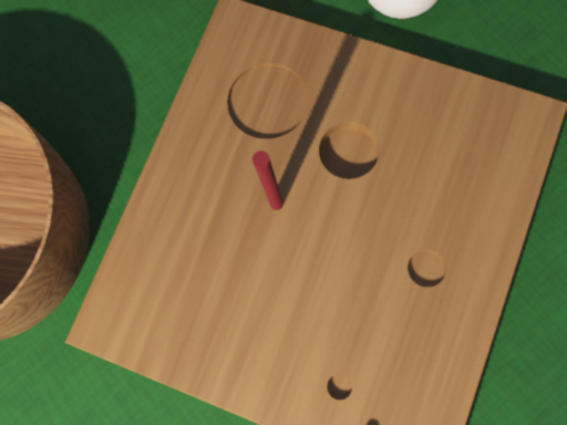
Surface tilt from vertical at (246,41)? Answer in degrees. 90
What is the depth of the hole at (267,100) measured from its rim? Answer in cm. 0.4
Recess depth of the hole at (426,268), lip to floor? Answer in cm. 0.4
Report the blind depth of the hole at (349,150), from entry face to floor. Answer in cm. 1.0
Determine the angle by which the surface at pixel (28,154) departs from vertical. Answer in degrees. 90
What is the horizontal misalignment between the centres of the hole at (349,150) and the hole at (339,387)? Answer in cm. 11.0
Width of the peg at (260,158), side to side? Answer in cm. 0.7
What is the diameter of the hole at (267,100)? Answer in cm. 4.0
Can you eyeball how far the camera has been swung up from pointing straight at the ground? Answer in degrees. 14
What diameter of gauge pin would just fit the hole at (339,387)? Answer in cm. 1.1
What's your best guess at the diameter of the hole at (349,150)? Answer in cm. 2.9
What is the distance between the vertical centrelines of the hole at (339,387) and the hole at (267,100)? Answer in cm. 14.0
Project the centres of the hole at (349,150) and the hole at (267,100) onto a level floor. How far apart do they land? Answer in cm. 4.8
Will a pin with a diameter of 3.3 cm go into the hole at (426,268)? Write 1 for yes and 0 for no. 0
